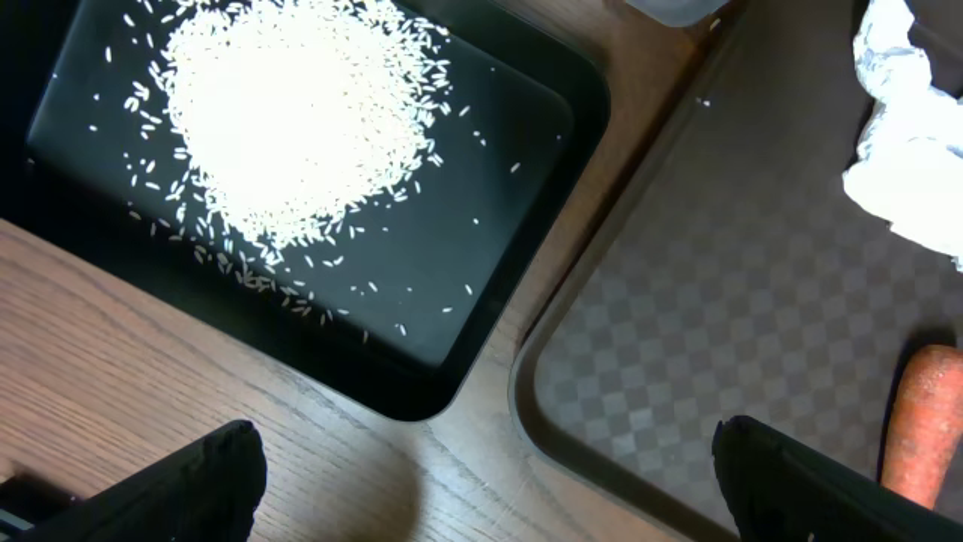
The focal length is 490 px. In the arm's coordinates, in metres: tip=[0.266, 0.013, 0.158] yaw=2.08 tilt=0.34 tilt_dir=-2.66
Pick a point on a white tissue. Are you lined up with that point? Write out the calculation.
White tissue: at (905, 179)
Where the gripper would land: (481, 299)
Offset right in the image ~ 0.212 m
Offset up in the image ~ 0.065 m
Image right, in the arm's axes = (cos(yaw), sin(yaw)) = (cos(2.08), sin(2.08)) = (-0.487, 0.873)
Image up, in the arm's axes = (-sin(yaw), cos(yaw)) = (-0.873, -0.487)
Move = offset right * image right + offset up * image up = 0.212 * (-0.487, 0.873) + 0.065 * (-0.873, -0.487) = (-0.160, 0.153) m
Goal = tip + move = (0.266, 0.013) + (-0.160, 0.153) = (0.106, 0.166) m
Length of the move = sqrt((-0.160)**2 + 0.153**2) = 0.221 m
Lined up (within 0.02 m)? 0.221 >= 0.02, so no
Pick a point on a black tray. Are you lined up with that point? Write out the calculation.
Black tray: at (533, 89)
Where the gripper would land: (481, 299)
Offset right in the image ~ 0.025 m
Offset up in the image ~ 0.109 m
Image right, in the arm's axes = (cos(yaw), sin(yaw)) = (cos(2.08), sin(2.08)) = (-0.487, 0.873)
Image up, in the arm's axes = (-sin(yaw), cos(yaw)) = (-0.873, -0.487)
Move = offset right * image right + offset up * image up = 0.025 * (-0.487, 0.873) + 0.109 * (-0.873, -0.487) = (-0.107, -0.031) m
Goal = tip + move = (0.266, 0.013) + (-0.107, -0.031) = (0.159, -0.018) m
Length of the move = sqrt((-0.107)**2 + (-0.031)**2) = 0.111 m
Lined up (within 0.02 m)? 0.111 >= 0.02, so no
